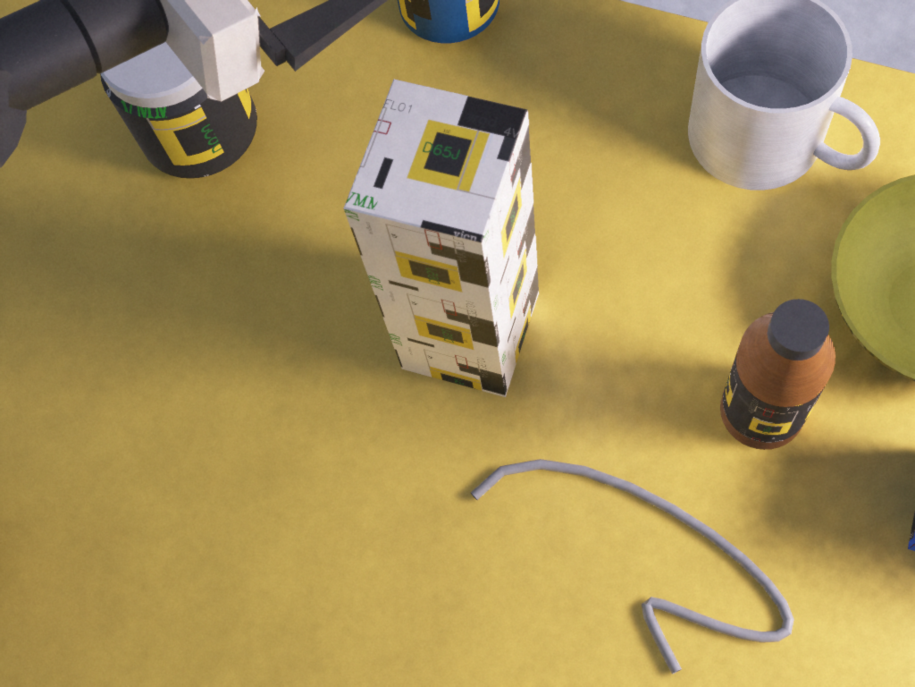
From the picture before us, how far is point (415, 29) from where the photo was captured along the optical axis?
89.4 centimetres

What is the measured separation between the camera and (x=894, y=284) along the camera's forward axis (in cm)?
80.0

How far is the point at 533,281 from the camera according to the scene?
783 millimetres

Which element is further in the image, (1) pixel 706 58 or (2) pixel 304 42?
(1) pixel 706 58

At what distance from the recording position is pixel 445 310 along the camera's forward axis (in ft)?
2.260

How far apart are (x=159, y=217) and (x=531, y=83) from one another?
279 mm

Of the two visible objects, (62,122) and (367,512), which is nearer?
(367,512)

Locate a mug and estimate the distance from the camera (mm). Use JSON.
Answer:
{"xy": [776, 75], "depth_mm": 860}

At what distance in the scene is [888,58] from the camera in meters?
1.636

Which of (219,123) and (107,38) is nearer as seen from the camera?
(107,38)

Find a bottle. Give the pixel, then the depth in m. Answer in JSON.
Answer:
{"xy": [777, 375], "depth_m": 0.673}

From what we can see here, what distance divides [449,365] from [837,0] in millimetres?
1143

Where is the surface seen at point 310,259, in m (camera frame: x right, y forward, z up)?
(-0.100, 0.847, 0.057)

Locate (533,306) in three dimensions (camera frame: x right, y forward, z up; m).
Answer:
(0.049, 0.812, 0.024)

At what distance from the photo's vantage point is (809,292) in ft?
2.648

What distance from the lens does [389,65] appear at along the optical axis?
900 mm

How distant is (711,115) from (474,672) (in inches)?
14.75

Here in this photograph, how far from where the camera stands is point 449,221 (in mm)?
596

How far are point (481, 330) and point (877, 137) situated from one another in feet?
0.921
